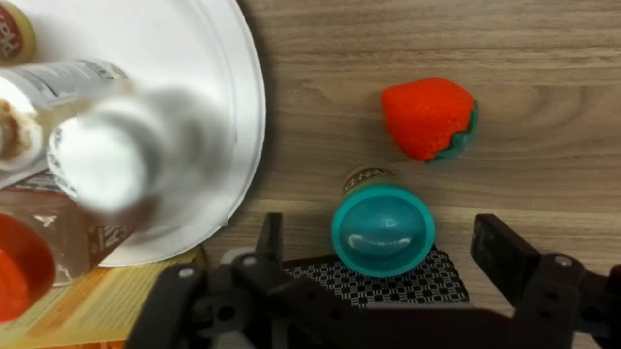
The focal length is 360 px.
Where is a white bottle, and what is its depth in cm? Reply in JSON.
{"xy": [134, 148], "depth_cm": 13.7}
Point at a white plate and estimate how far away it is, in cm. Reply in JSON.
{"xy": [180, 40], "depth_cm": 20.0}
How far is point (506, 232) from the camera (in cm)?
13.6
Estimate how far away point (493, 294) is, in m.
0.251
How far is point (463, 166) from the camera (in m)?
0.218
